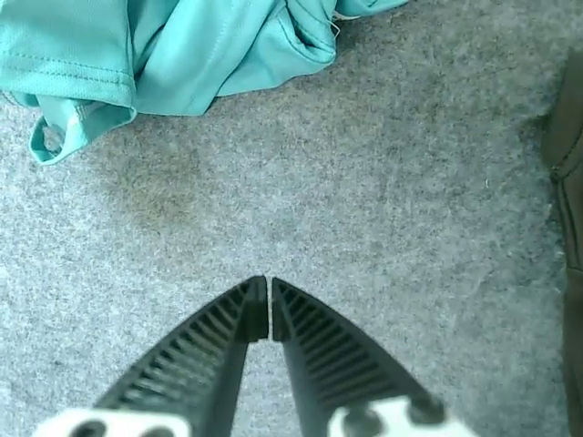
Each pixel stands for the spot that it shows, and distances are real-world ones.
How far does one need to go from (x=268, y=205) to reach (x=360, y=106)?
0.273 feet

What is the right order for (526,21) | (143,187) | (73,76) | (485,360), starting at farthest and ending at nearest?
(143,187) → (485,360) → (526,21) → (73,76)

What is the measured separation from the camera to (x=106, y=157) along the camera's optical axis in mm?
281

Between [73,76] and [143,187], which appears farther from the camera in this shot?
[143,187]

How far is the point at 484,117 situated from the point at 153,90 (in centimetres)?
19.0

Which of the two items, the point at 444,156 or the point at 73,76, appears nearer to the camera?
the point at 73,76

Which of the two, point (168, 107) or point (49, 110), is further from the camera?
point (168, 107)

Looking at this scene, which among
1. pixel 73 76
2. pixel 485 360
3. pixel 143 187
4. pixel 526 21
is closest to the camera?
pixel 73 76

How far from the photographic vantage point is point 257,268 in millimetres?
271

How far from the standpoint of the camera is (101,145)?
0.920 ft

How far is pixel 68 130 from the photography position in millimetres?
204

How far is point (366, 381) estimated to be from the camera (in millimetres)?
88

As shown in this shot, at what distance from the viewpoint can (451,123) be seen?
239 mm

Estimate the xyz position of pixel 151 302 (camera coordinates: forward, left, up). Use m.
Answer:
(0.287, 0.096, -0.058)

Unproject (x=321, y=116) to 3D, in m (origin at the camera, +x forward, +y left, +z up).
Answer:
(0.252, -0.019, 0.062)

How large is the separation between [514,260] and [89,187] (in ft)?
0.908

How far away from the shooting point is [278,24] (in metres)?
0.196

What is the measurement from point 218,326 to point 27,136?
26.1 cm

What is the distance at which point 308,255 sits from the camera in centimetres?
26.4

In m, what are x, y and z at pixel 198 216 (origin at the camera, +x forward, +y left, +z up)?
(0.274, 0.061, 0.002)

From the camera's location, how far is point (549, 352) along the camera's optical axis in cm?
24.4

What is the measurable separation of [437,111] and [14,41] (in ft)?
0.711

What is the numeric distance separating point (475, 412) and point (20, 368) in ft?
1.064
